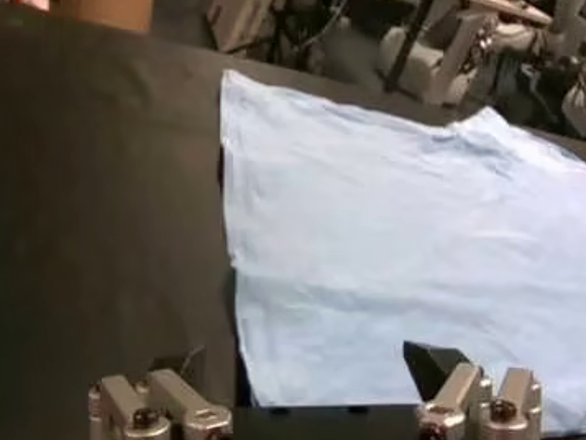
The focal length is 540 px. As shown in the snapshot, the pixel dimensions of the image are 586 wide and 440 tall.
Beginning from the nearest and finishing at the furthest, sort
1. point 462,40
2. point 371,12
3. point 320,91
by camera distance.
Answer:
point 320,91
point 462,40
point 371,12

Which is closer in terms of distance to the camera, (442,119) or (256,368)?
(256,368)

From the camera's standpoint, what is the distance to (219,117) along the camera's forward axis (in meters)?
0.539

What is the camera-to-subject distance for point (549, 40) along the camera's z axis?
2.106m

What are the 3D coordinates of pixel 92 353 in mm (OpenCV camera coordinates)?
(-109, 73, 291)

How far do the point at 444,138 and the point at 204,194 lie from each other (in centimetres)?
34.1

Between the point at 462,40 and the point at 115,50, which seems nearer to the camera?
the point at 115,50

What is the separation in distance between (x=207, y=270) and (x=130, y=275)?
52mm

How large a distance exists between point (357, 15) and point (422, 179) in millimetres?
3683

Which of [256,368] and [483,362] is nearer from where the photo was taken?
[256,368]

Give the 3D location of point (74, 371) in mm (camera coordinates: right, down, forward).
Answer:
(-115, 80, 280)

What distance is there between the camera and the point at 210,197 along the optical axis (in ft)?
1.424

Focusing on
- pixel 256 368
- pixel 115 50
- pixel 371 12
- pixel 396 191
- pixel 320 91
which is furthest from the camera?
pixel 371 12

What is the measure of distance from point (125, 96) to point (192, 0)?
3164 mm

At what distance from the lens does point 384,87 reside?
2.688 meters

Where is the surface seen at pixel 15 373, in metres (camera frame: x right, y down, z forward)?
(-0.141, 0.078, 0.269)

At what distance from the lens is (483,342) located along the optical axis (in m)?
0.394

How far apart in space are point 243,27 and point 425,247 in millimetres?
2301

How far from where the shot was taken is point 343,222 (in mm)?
459

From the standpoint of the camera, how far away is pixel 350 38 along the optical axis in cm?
377.0

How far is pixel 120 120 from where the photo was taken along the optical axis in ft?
1.575

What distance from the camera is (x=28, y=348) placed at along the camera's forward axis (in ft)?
0.925

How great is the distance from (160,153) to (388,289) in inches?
8.72
